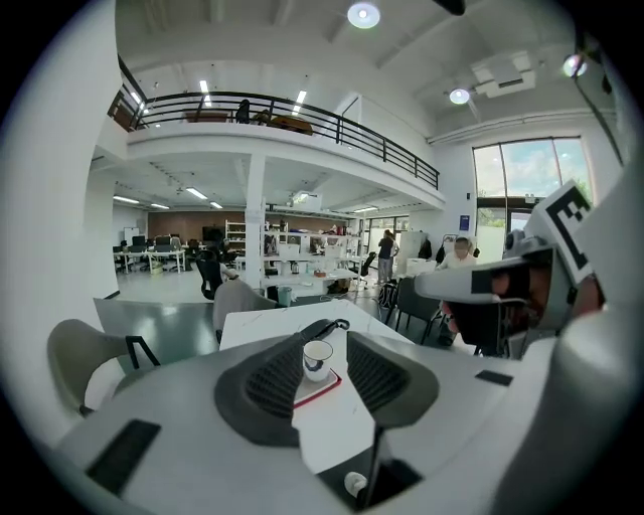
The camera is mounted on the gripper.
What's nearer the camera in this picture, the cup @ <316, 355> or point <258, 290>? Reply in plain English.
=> The cup @ <316, 355>, I think.
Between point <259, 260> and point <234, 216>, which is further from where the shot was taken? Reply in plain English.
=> I'd go with point <234, 216>.
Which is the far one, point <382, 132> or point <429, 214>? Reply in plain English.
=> Point <429, 214>, I'd say.
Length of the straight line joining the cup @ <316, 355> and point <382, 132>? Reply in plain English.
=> Looks like 4.68 meters.
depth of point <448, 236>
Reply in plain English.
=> I'd estimate 3.74 meters.
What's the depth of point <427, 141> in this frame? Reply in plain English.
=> The camera is 3.68 meters from point <427, 141>.
